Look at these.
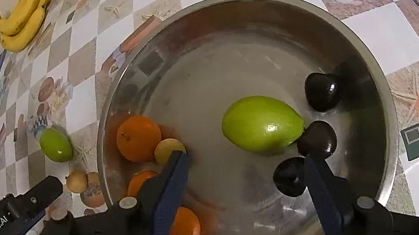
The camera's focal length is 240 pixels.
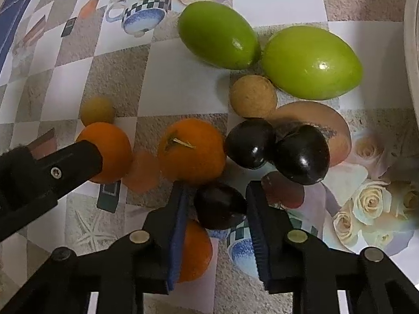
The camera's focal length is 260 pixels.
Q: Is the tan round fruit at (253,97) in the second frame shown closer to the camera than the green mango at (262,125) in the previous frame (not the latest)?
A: yes
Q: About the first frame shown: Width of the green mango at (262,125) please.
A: 37 mm
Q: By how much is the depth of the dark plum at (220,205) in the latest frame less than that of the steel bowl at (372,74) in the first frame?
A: 24 mm
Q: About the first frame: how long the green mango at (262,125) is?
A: 56 mm
